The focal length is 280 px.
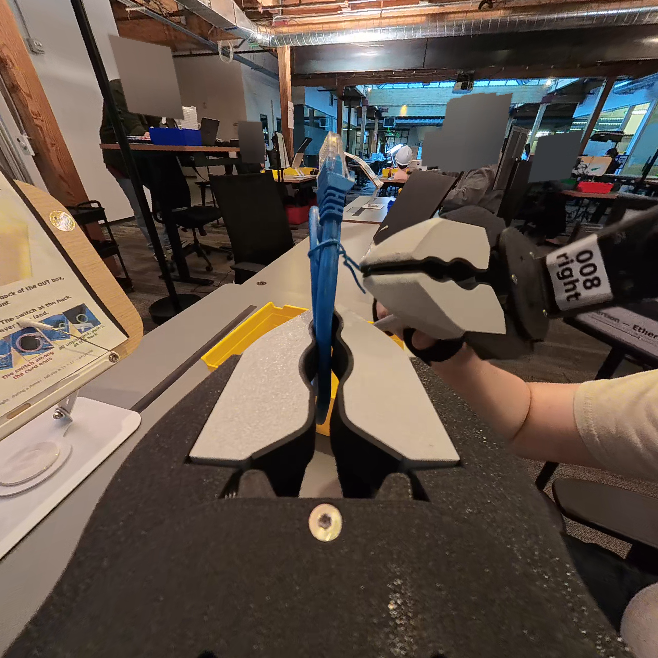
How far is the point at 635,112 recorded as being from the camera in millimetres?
4696

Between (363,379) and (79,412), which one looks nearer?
(363,379)

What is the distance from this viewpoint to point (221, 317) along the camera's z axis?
732 millimetres

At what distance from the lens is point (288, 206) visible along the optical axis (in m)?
4.747

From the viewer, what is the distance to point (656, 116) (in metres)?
4.376

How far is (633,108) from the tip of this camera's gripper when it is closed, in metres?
7.873

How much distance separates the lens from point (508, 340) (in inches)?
6.00

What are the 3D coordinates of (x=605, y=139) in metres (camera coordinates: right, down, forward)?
(3.970, -2.728, 3.970)

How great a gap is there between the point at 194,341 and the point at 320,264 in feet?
2.021

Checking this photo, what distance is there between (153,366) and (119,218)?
555.4cm

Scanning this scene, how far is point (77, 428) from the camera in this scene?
0.425 metres

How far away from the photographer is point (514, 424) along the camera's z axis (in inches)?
13.88

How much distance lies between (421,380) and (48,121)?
3.291 meters

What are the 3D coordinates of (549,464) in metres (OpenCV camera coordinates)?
(0.677, 0.414, 0.846)

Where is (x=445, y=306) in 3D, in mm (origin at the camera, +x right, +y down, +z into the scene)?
(52, -10, 124)

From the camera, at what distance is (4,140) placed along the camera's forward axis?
9.996 ft

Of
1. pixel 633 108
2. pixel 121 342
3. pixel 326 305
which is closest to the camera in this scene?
pixel 326 305

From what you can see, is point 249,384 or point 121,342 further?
point 121,342

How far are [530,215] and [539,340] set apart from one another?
5044 millimetres

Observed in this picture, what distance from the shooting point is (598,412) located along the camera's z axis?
0.305 m

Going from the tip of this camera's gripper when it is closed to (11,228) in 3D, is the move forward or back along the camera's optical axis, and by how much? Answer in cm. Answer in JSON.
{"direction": "forward", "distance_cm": 15.8}

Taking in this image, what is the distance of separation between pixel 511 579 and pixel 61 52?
609.7 cm

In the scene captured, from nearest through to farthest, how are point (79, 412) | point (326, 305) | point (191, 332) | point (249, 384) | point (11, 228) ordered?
point (249, 384), point (326, 305), point (11, 228), point (79, 412), point (191, 332)

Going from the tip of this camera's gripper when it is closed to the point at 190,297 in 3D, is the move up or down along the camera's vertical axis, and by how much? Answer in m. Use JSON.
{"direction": "up", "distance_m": 0.243}

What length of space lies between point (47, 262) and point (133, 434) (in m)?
0.263

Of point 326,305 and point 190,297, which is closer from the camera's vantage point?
point 326,305

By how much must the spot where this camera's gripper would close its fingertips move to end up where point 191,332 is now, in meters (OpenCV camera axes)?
(-0.333, 0.016, 0.527)
